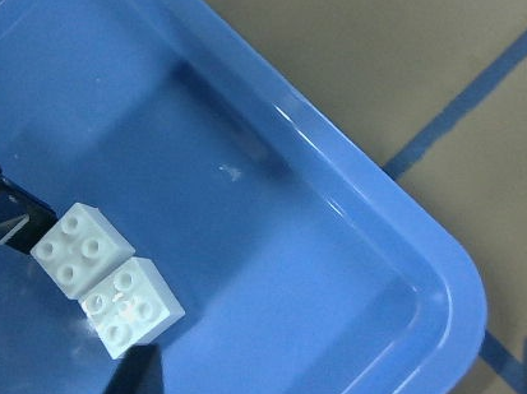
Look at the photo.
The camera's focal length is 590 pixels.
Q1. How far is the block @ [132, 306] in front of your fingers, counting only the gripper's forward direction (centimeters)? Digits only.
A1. 9.9

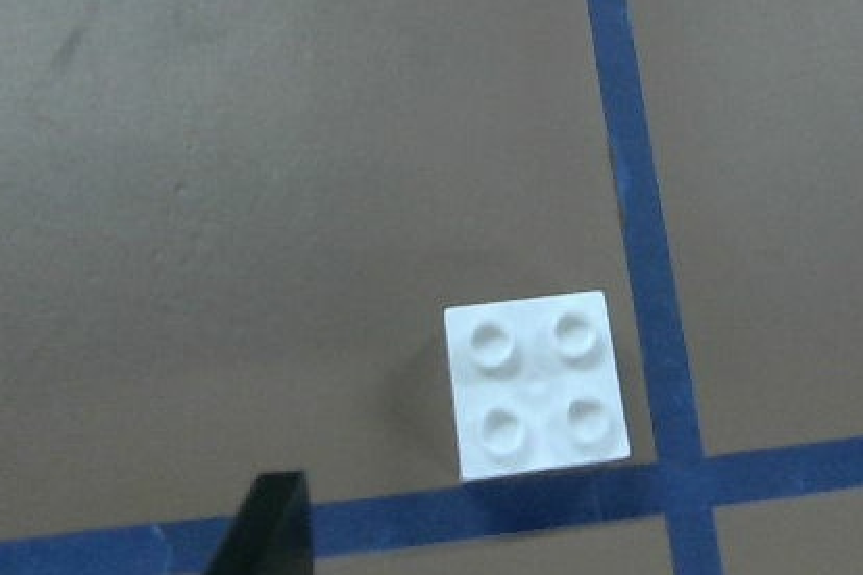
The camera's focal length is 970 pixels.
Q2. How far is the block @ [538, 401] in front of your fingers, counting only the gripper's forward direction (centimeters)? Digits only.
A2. 2.3

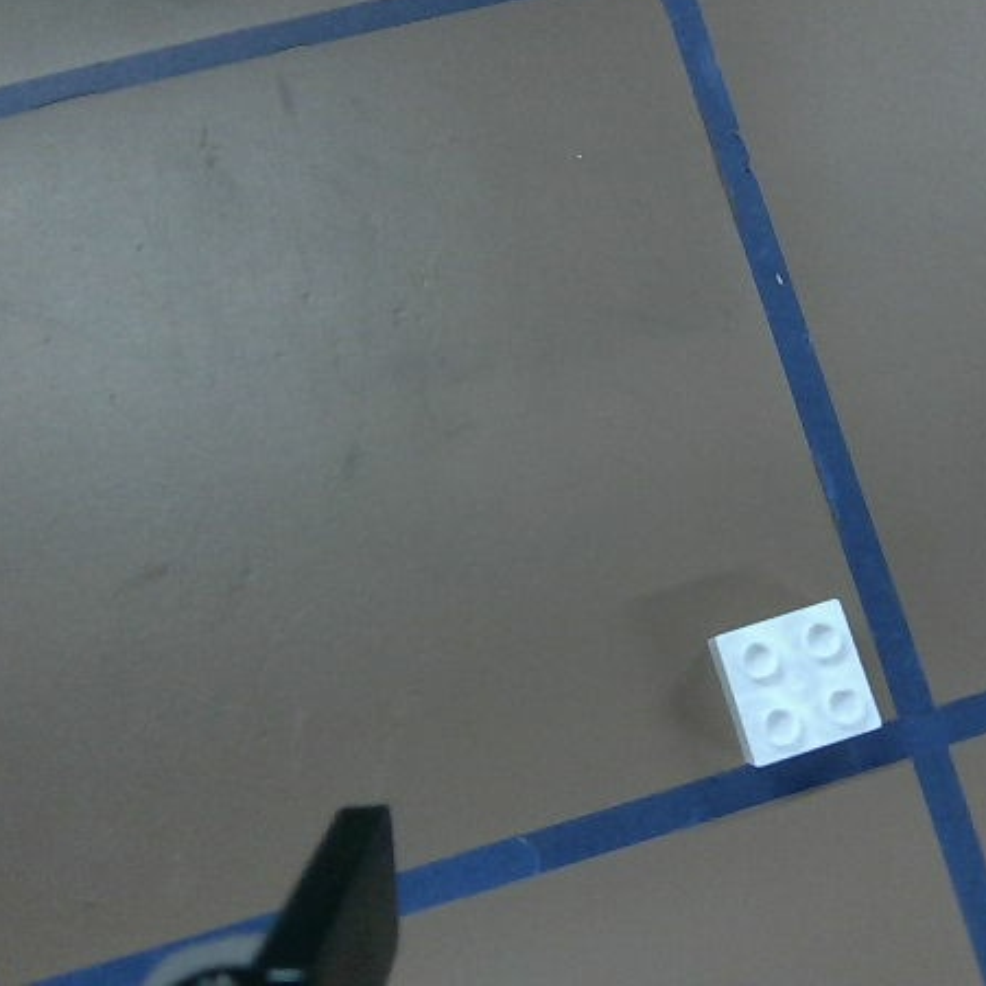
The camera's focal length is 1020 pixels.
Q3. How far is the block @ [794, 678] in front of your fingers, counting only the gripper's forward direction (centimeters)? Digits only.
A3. 8.2

